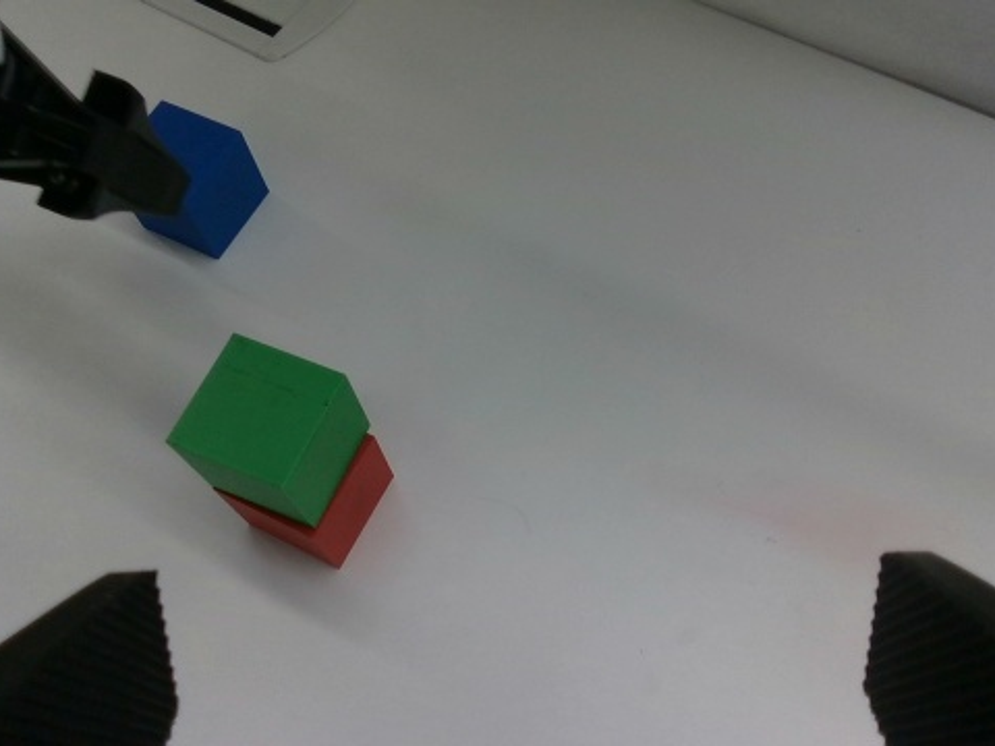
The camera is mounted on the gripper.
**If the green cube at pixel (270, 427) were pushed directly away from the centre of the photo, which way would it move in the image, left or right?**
Left.

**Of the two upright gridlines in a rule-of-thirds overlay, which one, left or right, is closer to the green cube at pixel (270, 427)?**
Left.

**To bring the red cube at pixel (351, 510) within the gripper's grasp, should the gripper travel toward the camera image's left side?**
Yes.

